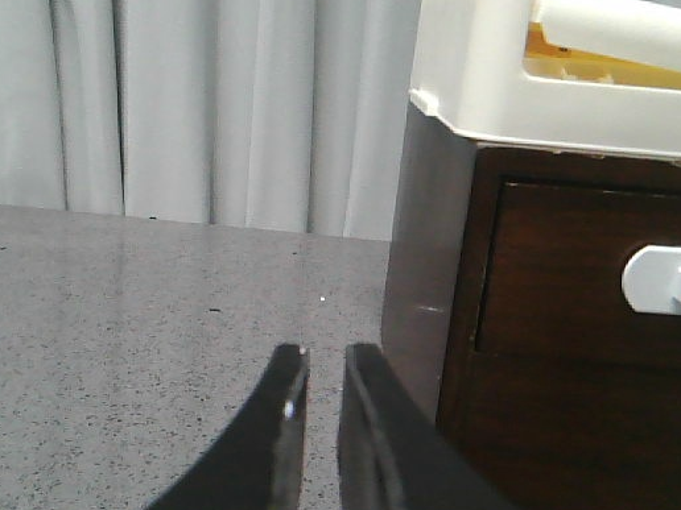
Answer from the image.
**Question:** I'd like the distance from the camera to point 420,370. Tell me briefly.
**Answer:** Close to 36.2 centimeters.

**Question:** Which sits closer to the camera, point 193,455 or point 287,417, in this frame? Answer in a sentence.
**Answer:** Point 287,417 is the nearer one.

**Question:** What depth does the camera see point 49,190 at? Answer in a sentence.
**Answer:** It's about 80.6 centimeters away.

**Question:** Is point 83,440 more remote from the camera than point 577,239? Reply YES or NO.
**Answer:** YES

**Question:** How far into the scene is point 308,334, counting from the camera? Tell me briefly.
**Answer:** Approximately 56.2 centimeters.

